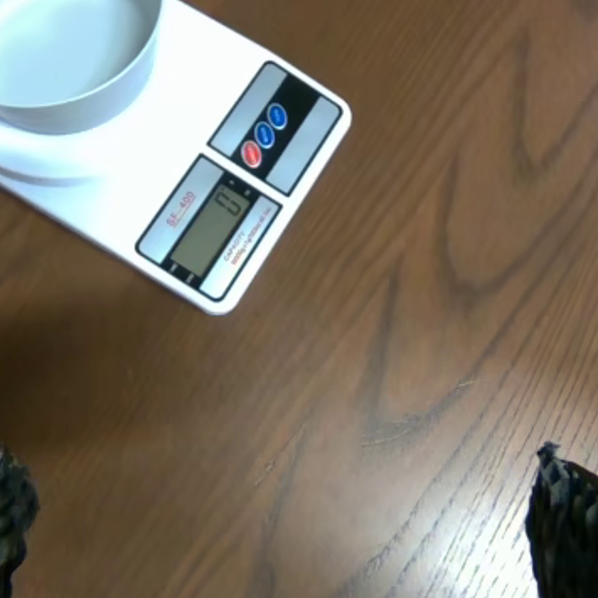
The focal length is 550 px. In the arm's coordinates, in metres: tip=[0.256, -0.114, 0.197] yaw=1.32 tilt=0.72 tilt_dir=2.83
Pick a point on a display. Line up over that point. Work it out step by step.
Display: at (223, 211)
Spot straight below the gripper: (262, 459)
Error right in the picture ≈ -0.025 m
Error up in the picture ≈ 0.133 m
Picture right, in the arm's axes = (cos(yaw), sin(yaw)) = (cos(1.32), sin(1.32)) = (0.248, 0.969)
Picture up, in the arm's axes = (-sin(yaw), cos(yaw)) = (-0.969, 0.248)
Move = error right * picture right + error up * picture up = -0.025 * (0.248, 0.969) + 0.133 * (-0.969, 0.248) = (-0.135, 0.009) m
Goal = tip + move = (0.256, -0.114) + (-0.135, 0.009) = (0.121, -0.105) m
Distance to move = sqrt((-0.135)^2 + 0.009^2) = 0.135 m
Lined up before moving (within 0.02 m)? 0.135 >= 0.02, so no
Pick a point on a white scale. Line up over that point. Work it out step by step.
White scale: at (182, 181)
Spot straight below the gripper: (262, 459)
Error right in the picture ≈ -0.047 m
Error up in the picture ≈ 0.149 m
Picture right, in the arm's axes = (cos(yaw), sin(yaw)) = (cos(1.32), sin(1.32)) = (0.248, 0.969)
Picture up, in the arm's axes = (-sin(yaw), cos(yaw)) = (-0.969, 0.248)
Move = error right * picture right + error up * picture up = -0.047 * (0.248, 0.969) + 0.149 * (-0.969, 0.248) = (-0.156, -0.009) m
Goal = tip + move = (0.256, -0.114) + (-0.156, -0.009) = (0.100, -0.123) m
Distance to move = sqrt((-0.156)^2 + (-0.009)^2) = 0.156 m
Lined up before moving (within 0.02 m)? 0.156 >= 0.02, so no
